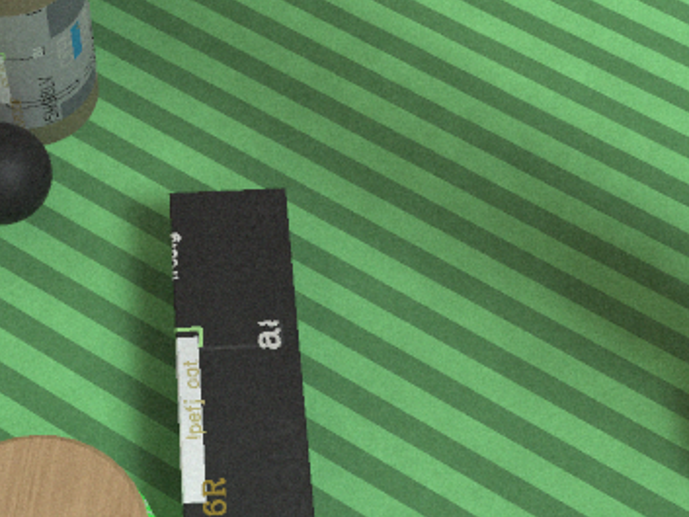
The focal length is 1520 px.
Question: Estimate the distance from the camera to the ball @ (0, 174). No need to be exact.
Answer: Around 60 centimetres.

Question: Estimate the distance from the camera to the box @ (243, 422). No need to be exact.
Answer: Around 56 centimetres.

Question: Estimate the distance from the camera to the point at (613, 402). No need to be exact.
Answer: Around 62 centimetres.

